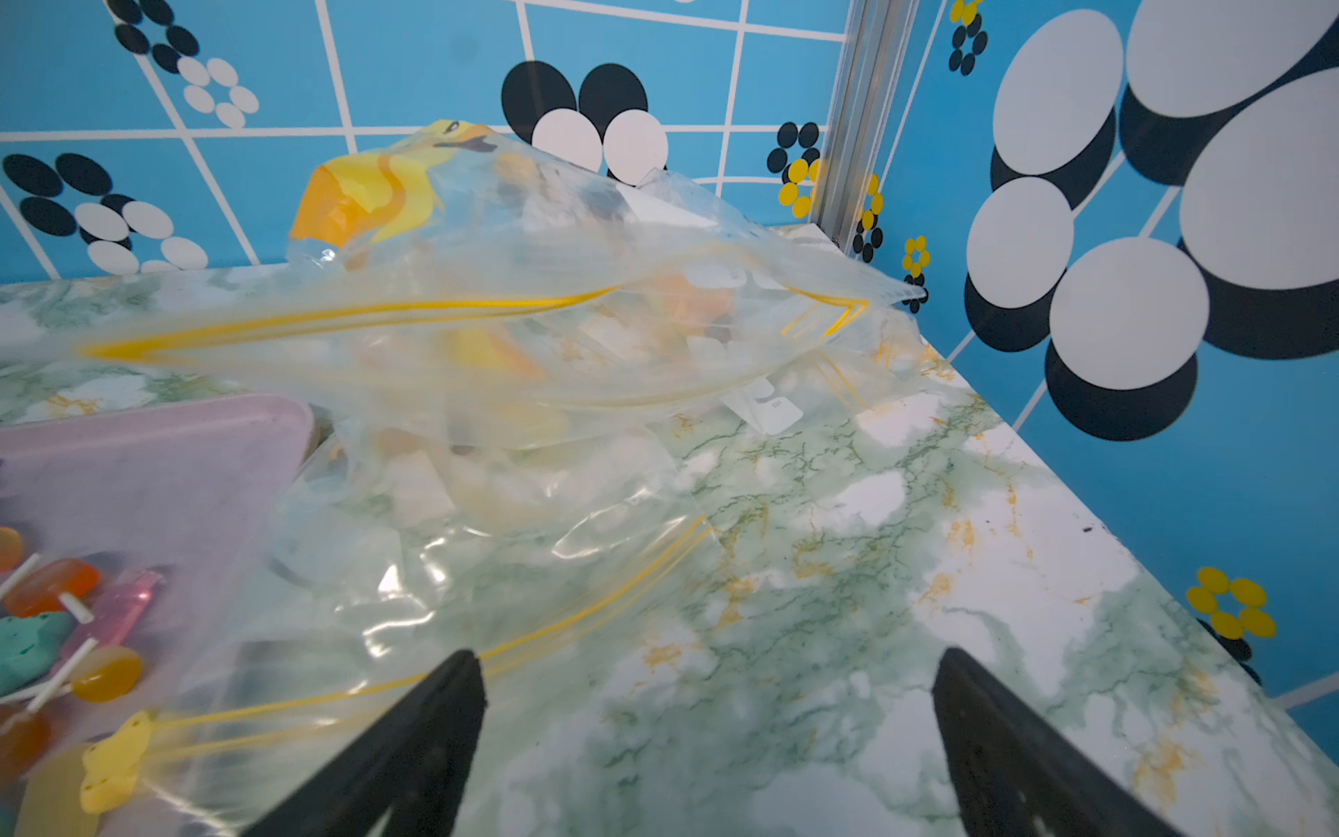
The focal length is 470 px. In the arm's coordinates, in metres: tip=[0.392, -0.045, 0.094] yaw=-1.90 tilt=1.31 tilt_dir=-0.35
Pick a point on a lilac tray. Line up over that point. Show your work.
Lilac tray: at (174, 515)
Going straight down, the gripper lands at: (679, 782)
Gap right in the image ≈ -0.214 m
Gap up in the image ≈ 0.078 m
Image right, in the arm's axes = (cos(yaw), sin(yaw)) = (cos(-1.90), sin(-1.90)) = (-0.323, -0.946)
Image up, in the arm's axes = (-sin(yaw), cos(yaw)) = (0.946, -0.323)
Move = gap right · image right + gap up · image up = -0.214 · (-0.323, -0.946) + 0.078 · (0.946, -0.323) = (0.143, 0.177) m
New position = tip + move = (0.392, -0.045) + (0.143, 0.177) = (0.535, 0.132) m
Length of the move = √(0.143² + 0.177²) = 0.228 m
Lined up before the move (within 0.02 m)? 0.228 ≥ 0.02, so no
